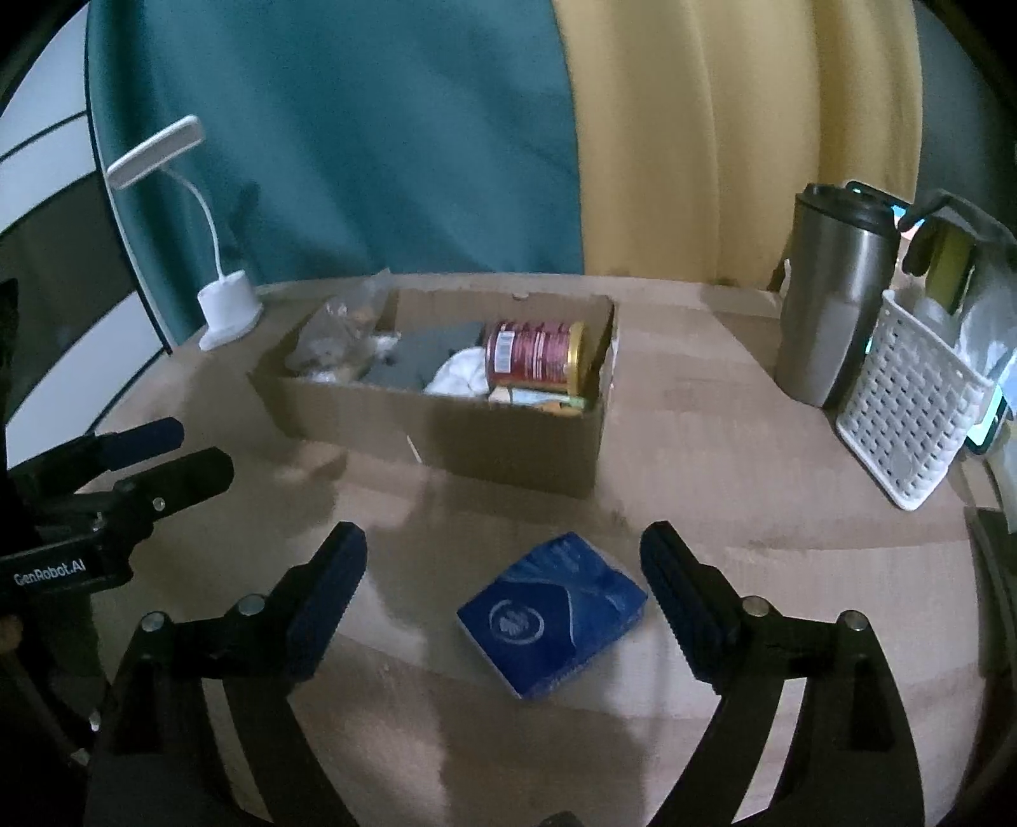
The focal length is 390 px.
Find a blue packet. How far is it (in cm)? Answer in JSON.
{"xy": [559, 604], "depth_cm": 15.5}
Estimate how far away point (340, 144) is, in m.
0.370
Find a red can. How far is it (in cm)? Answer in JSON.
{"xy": [527, 354], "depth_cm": 24.3}
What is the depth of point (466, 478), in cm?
24.0
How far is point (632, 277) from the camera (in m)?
0.438
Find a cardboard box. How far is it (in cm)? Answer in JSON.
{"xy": [471, 437], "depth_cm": 20.7}
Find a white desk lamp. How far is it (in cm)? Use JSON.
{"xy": [231, 308], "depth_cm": 44.4}
